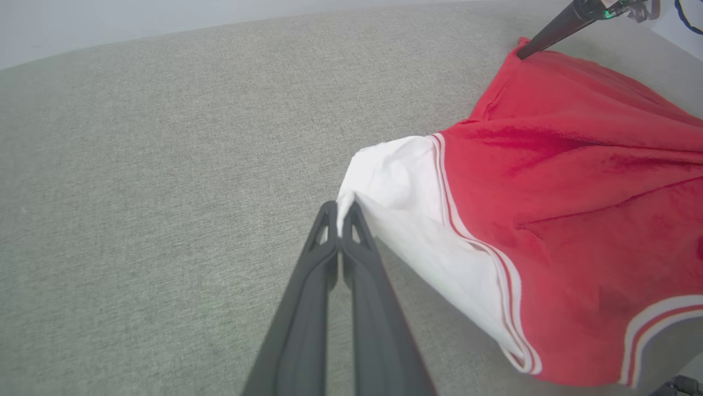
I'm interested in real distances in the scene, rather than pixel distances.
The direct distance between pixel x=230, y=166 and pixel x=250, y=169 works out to 15 millimetres.
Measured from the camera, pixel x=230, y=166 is 205 millimetres away.
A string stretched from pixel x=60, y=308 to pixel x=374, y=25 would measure 395 millimetres.
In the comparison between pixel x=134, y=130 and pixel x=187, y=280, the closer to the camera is pixel x=187, y=280.
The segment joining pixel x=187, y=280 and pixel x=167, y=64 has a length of 240 millimetres.
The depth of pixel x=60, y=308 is 148 millimetres.
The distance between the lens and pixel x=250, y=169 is 205 millimetres.
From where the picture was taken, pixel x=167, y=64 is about 279 millimetres away.
